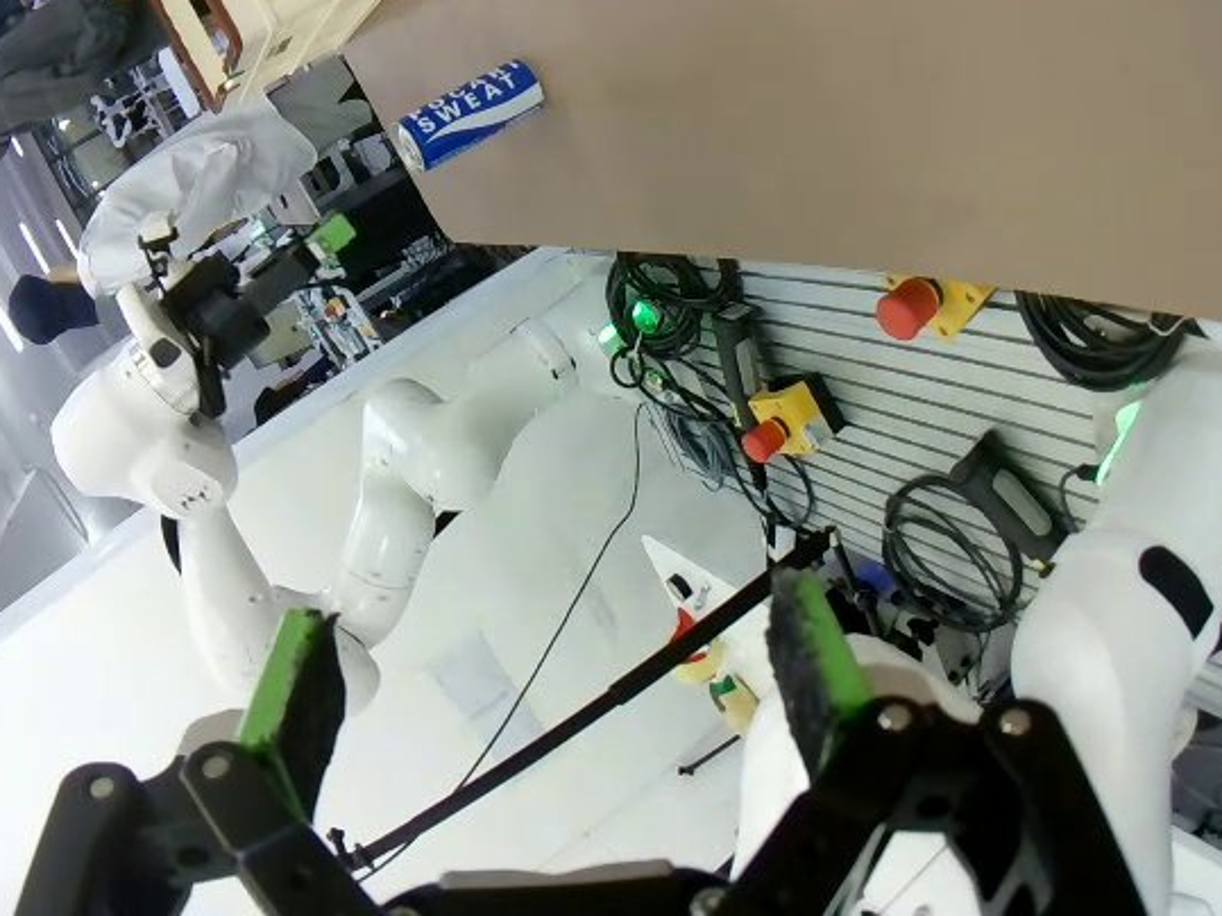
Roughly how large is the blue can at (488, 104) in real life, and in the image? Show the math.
True size ≈ 13.6 cm
Endpoints: (404, 150), (537, 78)
Size in the image = √((537 - 404)² + (150 - 78)²) = 151 px
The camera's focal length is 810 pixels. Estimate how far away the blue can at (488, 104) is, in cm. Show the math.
Depth = focal length × true size / size in the image = 810 × 13.6 / 151 = 73.0 cm
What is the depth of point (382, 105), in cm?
107.4
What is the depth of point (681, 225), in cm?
65.4
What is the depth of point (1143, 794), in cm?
27.8
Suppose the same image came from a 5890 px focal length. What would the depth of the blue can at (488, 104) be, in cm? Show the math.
Depth = focal length × true size / size in the image = 5890 × 13.6 / 151 = 530.5 cm
